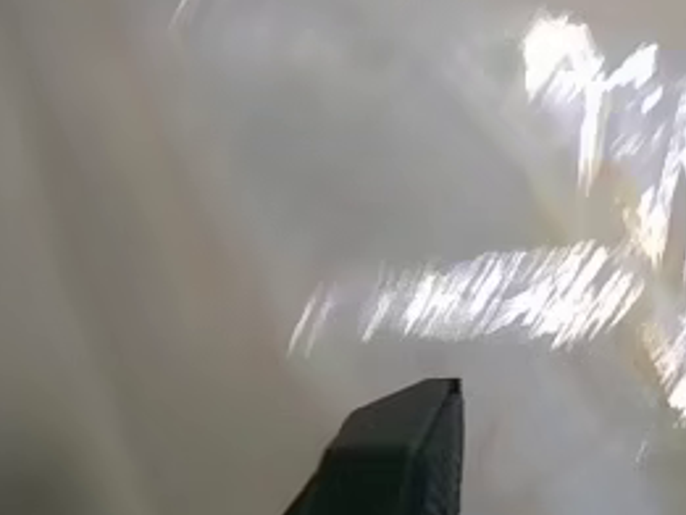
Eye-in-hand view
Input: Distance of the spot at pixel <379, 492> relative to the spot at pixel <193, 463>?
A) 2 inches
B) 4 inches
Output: A
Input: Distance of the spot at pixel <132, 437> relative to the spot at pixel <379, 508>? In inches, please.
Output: 2 inches
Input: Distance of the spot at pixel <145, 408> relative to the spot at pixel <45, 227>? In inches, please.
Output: 1 inch
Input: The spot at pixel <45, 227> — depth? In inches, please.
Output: 5 inches
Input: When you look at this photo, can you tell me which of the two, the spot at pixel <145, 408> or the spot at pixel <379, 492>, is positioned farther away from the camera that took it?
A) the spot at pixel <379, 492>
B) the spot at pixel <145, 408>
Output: B
